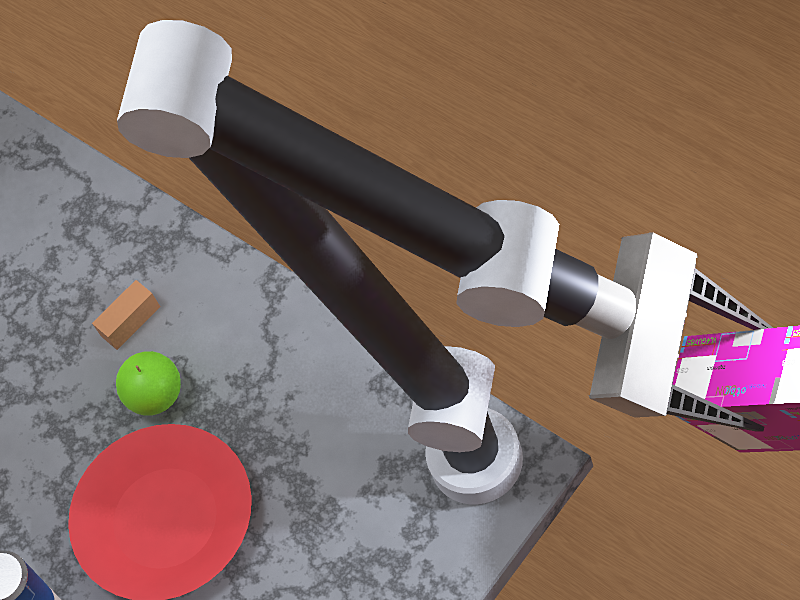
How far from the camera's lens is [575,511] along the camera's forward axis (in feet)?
10.105

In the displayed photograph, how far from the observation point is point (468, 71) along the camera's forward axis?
342.9 cm

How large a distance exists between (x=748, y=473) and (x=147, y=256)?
1.060 meters

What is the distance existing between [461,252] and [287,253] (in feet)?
0.513

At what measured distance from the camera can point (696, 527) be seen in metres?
3.038

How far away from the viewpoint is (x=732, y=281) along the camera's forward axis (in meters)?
3.190

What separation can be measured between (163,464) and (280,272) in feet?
0.757

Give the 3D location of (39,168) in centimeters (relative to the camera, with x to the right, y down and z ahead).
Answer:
(-38.0, -13.9, 241.0)

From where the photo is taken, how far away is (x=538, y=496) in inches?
84.12

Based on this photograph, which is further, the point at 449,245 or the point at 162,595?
the point at 162,595

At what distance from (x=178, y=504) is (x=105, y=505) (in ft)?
0.236

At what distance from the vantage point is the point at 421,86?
11.263 feet

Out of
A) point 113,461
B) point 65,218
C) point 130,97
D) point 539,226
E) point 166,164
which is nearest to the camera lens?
point 130,97

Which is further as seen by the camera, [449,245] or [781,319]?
[781,319]

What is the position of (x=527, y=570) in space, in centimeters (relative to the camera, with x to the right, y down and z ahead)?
(17.0, 36.1, 305.5)

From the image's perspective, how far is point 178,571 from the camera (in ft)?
7.094

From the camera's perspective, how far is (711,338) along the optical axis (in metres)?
1.919

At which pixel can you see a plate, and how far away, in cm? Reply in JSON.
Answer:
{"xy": [160, 512], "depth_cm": 219.8}
